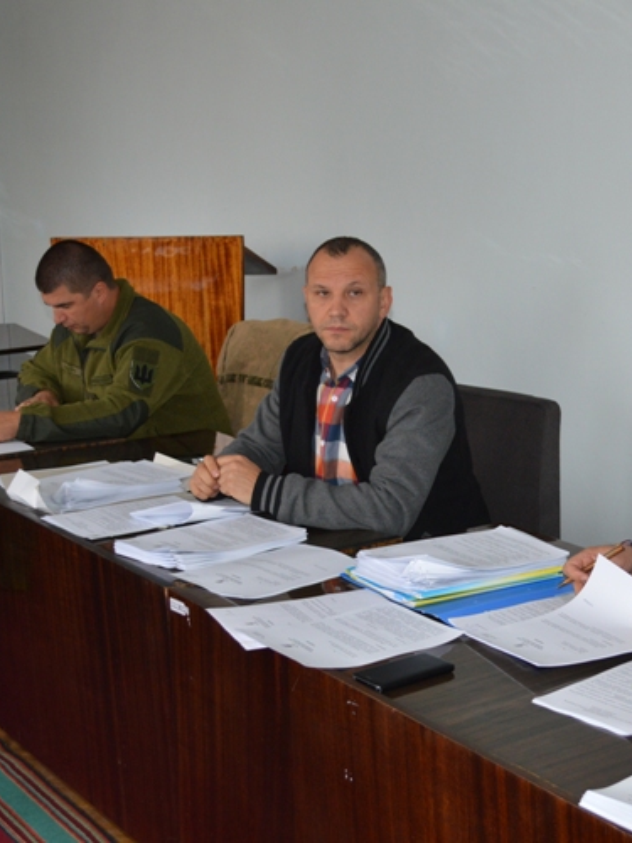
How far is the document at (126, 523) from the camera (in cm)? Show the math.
Endpoints: (42, 518), (248, 509)
Actual span: about 42.2 cm
Apparent span = sqrt((248 - 42)^2 + (518 - 509)^2) = 206 px
Focal length: about 1480 px
Distance = focal length * actual span / apparent span = 1480 * 42.2 / 206 = 303.2 cm
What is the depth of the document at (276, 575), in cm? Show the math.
Endpoints: (177, 574), (353, 560)
Actual span: about 32.6 cm
Apparent span = sqrt((353 - 177)^2 + (574 - 560)^2) = 177 px
Distance = focal length * actual span / apparent span = 1480 * 32.6 / 177 = 272.6 cm
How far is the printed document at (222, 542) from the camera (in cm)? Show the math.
Endpoints: (114, 549), (306, 534)
Actual span: about 37.4 cm
Apparent span = sqrt((306 - 114)^2 + (549 - 534)^2) = 193 px
Distance = focal length * actual span / apparent span = 1480 * 37.4 / 193 = 286.8 cm
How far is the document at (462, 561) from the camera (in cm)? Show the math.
Endpoints: (362, 576), (562, 549)
Actual span: about 35.8 cm
Apparent span = sqrt((562 - 362)^2 + (576 - 549)^2) = 202 px
Distance = focal length * actual span / apparent span = 1480 * 35.8 / 202 = 262.3 cm
